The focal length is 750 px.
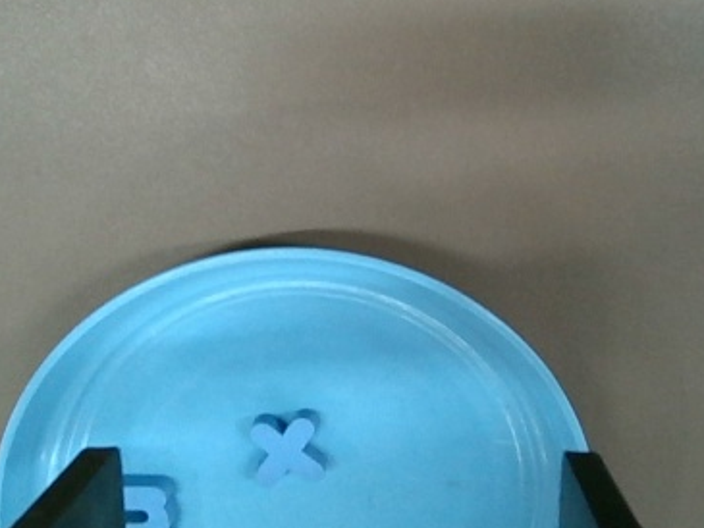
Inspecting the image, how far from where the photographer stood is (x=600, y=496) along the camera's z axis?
0.429 ft

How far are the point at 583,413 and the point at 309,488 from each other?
0.102 meters

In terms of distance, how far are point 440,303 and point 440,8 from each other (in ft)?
0.308

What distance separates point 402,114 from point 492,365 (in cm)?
8.9

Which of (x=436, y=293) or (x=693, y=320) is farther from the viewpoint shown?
(x=693, y=320)

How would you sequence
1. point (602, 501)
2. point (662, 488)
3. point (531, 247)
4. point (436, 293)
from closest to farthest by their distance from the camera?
1. point (602, 501)
2. point (436, 293)
3. point (531, 247)
4. point (662, 488)

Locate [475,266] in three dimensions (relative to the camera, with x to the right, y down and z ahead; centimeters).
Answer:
(4.2, 0.1, 25.5)

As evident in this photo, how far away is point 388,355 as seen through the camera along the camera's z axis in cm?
26.0

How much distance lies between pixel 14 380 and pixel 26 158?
0.258ft

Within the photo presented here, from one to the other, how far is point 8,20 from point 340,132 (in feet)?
0.361

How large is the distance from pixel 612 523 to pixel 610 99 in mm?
158

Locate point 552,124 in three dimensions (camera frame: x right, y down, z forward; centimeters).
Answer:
(6.6, -4.6, 24.2)

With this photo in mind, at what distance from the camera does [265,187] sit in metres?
0.249

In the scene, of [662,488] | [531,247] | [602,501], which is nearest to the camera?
[602,501]

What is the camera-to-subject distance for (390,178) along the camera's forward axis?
0.811 ft

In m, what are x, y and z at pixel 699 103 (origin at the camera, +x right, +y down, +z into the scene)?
(0.115, -0.053, 0.239)

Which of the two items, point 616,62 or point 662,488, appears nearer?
point 616,62

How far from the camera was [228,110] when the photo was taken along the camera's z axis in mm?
242

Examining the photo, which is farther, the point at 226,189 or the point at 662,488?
the point at 662,488

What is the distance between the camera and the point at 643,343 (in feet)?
0.861

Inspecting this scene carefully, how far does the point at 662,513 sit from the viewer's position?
0.922ft

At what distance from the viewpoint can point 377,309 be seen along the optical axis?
25.2 cm

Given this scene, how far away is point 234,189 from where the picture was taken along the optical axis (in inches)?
9.80
